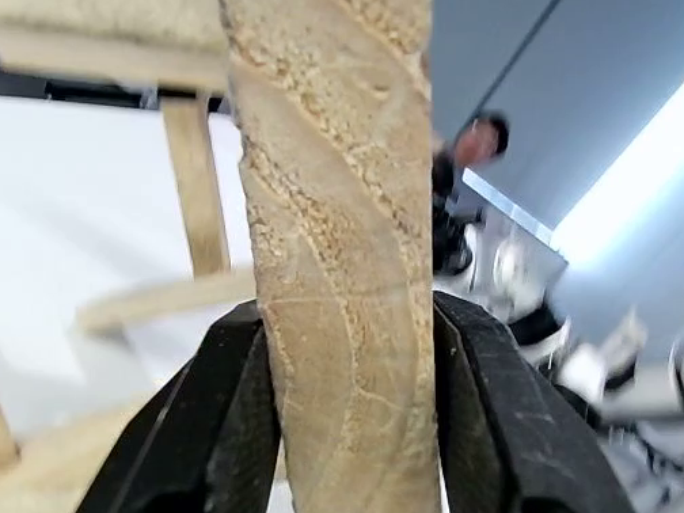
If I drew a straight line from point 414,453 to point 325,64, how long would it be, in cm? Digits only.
6.5
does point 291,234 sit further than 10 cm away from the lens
no
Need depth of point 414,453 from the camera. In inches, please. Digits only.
2.7
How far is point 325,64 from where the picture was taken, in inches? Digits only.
2.4
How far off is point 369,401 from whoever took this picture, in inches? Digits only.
2.7
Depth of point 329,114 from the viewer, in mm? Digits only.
63
